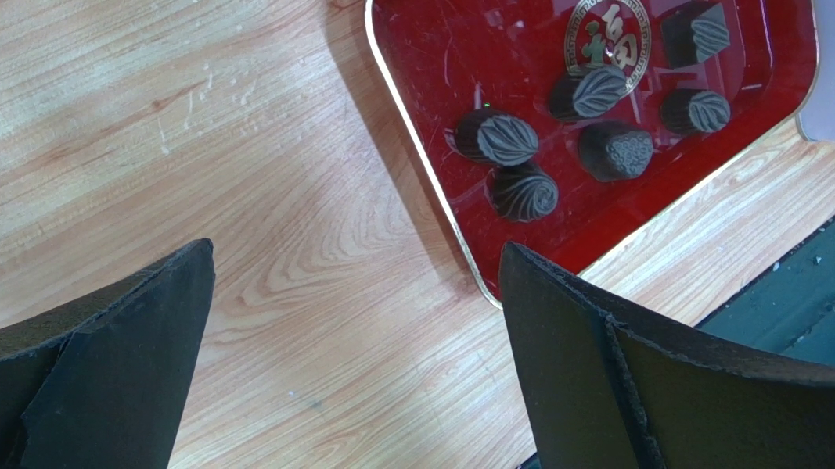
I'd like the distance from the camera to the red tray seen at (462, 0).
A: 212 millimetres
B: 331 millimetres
A
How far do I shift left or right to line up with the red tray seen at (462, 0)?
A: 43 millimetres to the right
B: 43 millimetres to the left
A
